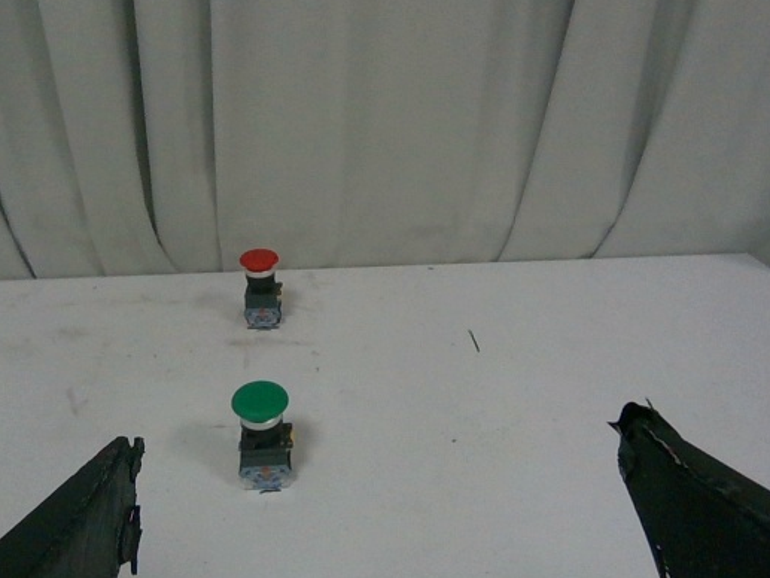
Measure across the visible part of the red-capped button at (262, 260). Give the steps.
True size: about 3.7 cm
Edges: (240, 260), (277, 260)
Size in the image = 277 - 240 = 37 px
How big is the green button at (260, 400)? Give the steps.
True size: about 3.8 cm
Edges: (235, 413), (283, 389)
Size in the image = sqrt((283 - 235)^2 + (413 - 389)^2) = 54 px
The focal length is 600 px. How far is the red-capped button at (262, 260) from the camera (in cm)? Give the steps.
Distance = focal length * true size / size in the image = 600 * 3.7 / 37 = 60.0 cm
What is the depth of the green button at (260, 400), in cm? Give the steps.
Distance = focal length * true size / size in the image = 600 * 3.8 / 54 = 42.2 cm
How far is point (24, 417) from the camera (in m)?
0.507
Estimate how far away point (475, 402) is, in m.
0.506
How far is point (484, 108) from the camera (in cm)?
60.9
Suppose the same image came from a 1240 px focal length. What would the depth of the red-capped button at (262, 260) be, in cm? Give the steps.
Distance = focal length * true size / size in the image = 1240 * 3.7 / 37 = 124.0 cm
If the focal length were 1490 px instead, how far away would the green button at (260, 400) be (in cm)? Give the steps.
Distance = focal length * true size / size in the image = 1490 * 3.8 / 54 = 104.9 cm
